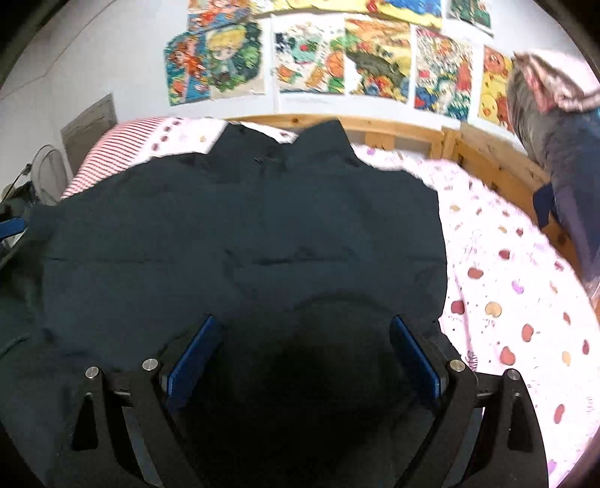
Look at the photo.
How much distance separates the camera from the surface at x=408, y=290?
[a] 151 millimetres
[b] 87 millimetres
a
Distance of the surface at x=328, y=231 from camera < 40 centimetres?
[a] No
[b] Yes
b
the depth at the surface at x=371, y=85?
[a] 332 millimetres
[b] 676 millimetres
b
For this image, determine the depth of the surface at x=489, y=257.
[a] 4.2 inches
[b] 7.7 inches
b
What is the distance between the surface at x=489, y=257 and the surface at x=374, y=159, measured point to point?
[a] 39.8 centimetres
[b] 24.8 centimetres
b
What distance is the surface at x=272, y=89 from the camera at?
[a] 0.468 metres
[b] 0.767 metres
b
